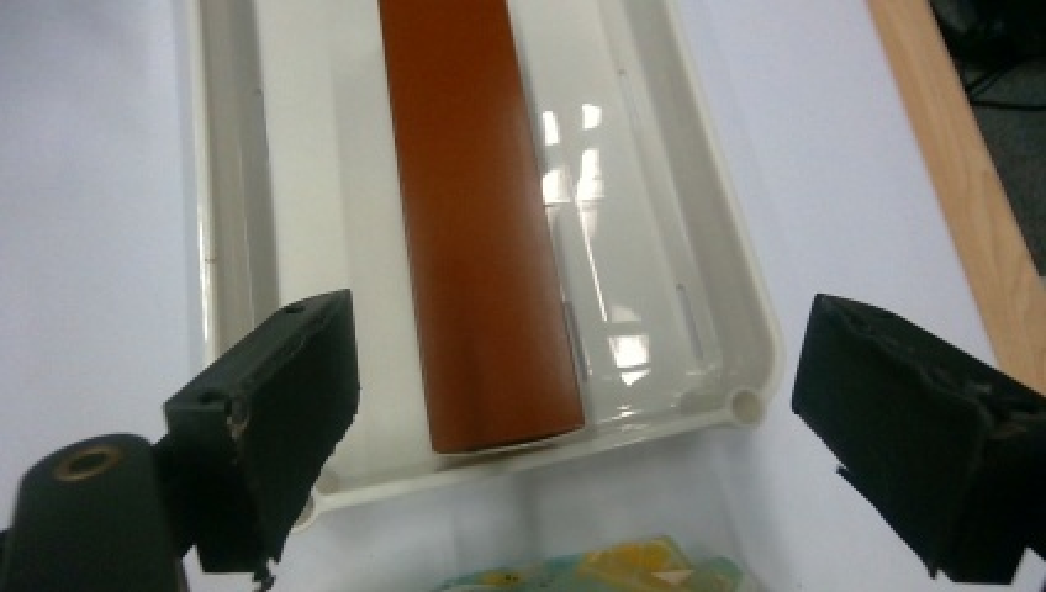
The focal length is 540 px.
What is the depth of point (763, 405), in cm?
20.1
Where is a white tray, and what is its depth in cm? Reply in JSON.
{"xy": [716, 307], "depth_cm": 23.9}
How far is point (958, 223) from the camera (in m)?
0.32
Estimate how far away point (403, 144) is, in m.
0.18
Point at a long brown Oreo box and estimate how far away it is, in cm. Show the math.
Position in the image: (479, 223)
Opposite edges: (406, 229), (542, 210)
Span in the image = √((542 − 406)² + (229 − 210)²) = 137 px
True span ≈ 4.6 cm
Distance from the camera = focal length × true span ÷ span in the image = 540 × 4.6 ÷ 137 = 18.1 cm
